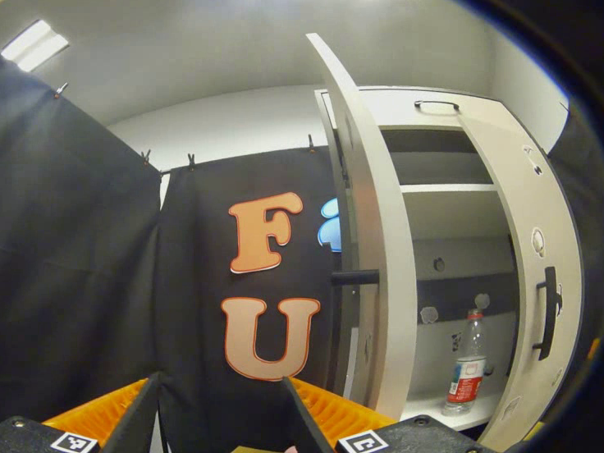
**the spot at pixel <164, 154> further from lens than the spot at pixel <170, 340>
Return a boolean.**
True

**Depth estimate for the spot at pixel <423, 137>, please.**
Around 47.6 centimetres.

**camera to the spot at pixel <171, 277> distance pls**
Around 77.6 centimetres.

